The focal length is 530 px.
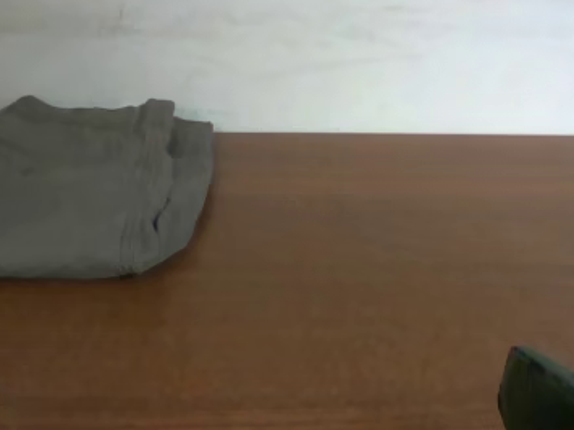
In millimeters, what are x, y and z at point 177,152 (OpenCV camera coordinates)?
(-114, -64, 532)

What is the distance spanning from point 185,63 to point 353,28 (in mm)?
190

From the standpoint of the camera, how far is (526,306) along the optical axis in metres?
0.38

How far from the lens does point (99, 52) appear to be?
0.56m

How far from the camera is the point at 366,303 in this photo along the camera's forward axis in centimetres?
37.6

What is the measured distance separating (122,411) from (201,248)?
0.16m

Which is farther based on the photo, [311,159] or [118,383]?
[311,159]

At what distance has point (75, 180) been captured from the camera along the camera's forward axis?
45.8 centimetres

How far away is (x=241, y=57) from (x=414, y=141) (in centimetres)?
22.2

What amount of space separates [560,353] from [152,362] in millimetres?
256

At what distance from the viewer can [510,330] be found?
361mm

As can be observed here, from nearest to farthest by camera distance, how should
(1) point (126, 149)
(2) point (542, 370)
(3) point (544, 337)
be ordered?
(2) point (542, 370) → (3) point (544, 337) → (1) point (126, 149)

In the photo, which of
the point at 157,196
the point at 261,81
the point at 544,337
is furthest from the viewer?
the point at 261,81

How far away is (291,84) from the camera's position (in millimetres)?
598

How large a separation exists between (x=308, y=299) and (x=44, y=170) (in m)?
0.28

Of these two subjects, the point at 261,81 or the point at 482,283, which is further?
the point at 261,81

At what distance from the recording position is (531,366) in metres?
0.09

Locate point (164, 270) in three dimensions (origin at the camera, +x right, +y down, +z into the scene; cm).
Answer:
(-9.4, 4.2, 39.5)

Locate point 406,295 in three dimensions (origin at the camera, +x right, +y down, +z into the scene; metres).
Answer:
(0.085, 0.057, 0.387)

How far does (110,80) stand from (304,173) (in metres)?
0.25

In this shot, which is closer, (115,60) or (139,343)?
(139,343)

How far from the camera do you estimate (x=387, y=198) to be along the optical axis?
502 millimetres

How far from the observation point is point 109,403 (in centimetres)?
29.2
